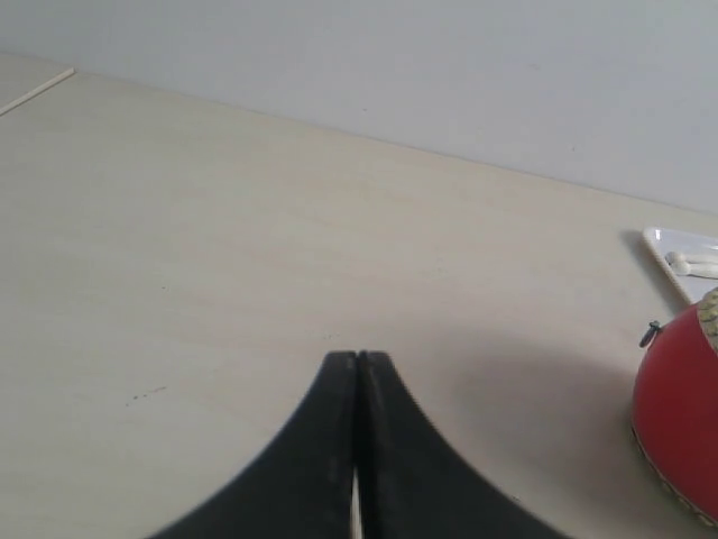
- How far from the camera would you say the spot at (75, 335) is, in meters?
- Looks like 0.340 meters.
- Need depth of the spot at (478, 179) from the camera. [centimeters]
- About 63.7 centimeters from the camera.
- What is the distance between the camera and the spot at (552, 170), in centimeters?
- 66.8 centimeters or so.
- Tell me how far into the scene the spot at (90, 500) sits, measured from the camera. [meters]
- Around 0.263 meters.
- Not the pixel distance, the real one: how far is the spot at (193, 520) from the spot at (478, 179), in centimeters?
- About 60.6 centimeters, straight-line.
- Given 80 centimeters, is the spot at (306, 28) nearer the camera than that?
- Yes.
